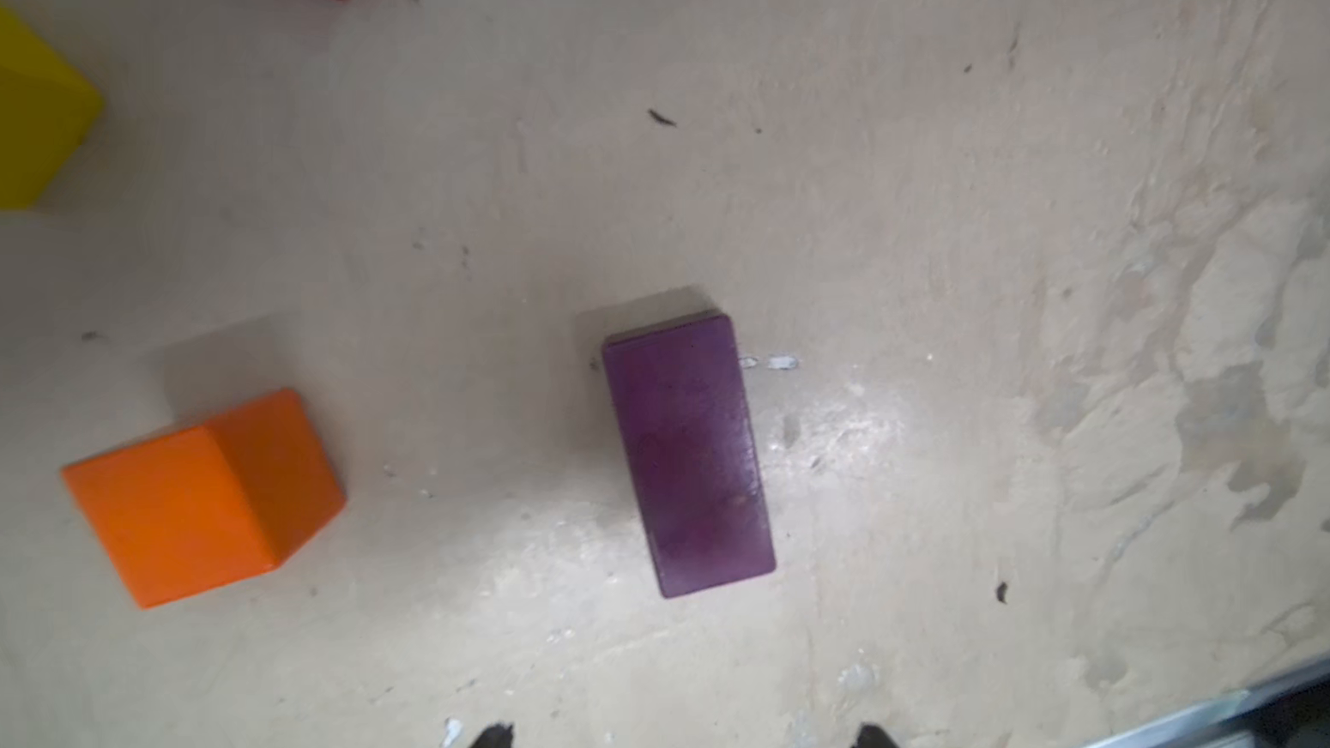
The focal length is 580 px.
Input: need width of the purple oblong brick
Output: 2.8 cm.
Input: Report the depth value at the purple oblong brick.
Output: 12.7 cm.
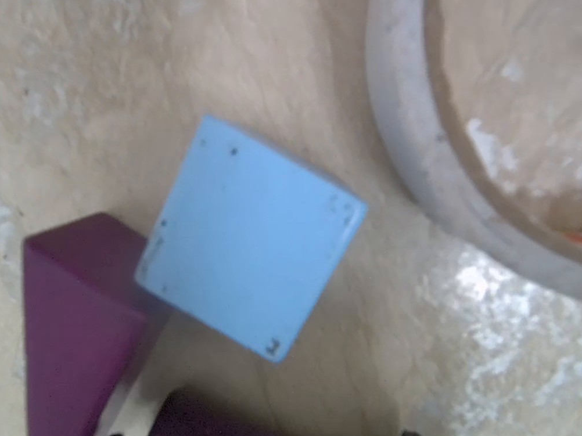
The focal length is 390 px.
Input: need width of the light blue cube
Output: 3.0 cm.
Input: Report the depth value at the light blue cube.
Output: 6.6 cm.
